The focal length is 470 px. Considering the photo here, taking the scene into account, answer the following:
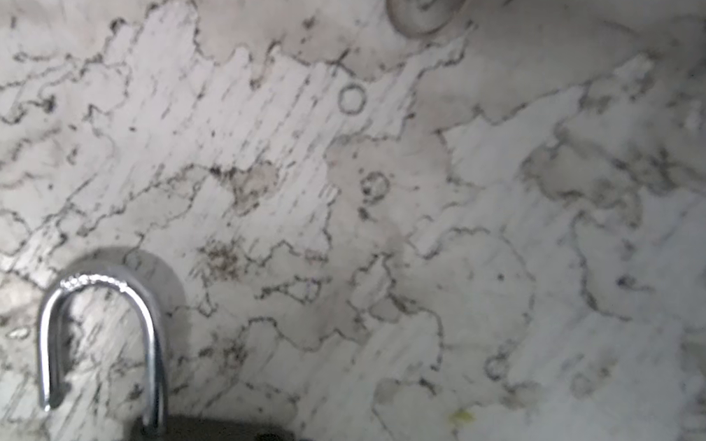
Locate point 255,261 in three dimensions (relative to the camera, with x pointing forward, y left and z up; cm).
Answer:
(9.0, 2.0, -0.8)

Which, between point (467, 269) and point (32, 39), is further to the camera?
point (467, 269)

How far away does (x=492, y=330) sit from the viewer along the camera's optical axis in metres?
0.10

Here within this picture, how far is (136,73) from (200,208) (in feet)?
0.09

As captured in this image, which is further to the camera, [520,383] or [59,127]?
[520,383]

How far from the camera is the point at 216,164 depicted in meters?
0.09

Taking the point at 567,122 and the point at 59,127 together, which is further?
the point at 567,122

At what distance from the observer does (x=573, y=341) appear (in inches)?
4.32

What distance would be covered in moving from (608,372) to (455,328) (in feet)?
0.11

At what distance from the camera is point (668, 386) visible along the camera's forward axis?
11.7 cm

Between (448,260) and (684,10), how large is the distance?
2.28 inches

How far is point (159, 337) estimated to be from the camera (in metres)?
0.09

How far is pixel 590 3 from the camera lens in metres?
0.10

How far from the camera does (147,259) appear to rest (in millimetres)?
85

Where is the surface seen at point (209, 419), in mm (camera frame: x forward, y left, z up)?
(92, 29, -38)

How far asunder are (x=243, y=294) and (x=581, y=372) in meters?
0.07

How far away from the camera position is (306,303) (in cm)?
9.4
